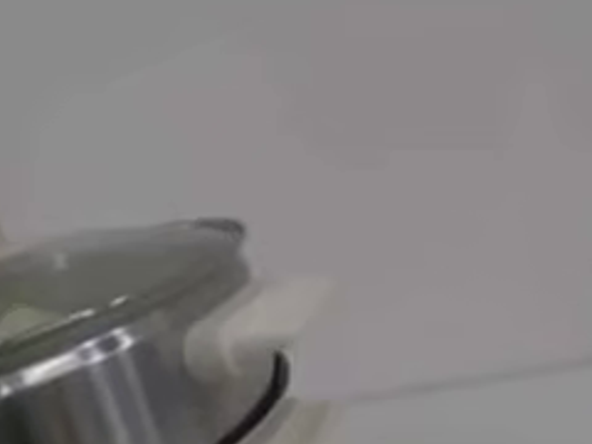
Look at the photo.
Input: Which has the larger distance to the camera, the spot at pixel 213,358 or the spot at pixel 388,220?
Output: The spot at pixel 388,220 is deeper.
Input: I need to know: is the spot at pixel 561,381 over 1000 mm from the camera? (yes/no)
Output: no
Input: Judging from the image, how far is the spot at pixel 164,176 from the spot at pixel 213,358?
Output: My estimate is 447 mm.
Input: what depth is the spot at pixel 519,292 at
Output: It's roughly 693 mm from the lens.
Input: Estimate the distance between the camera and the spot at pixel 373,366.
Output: About 737 mm from the camera.
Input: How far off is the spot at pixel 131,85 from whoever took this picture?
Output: It's 736 mm away.
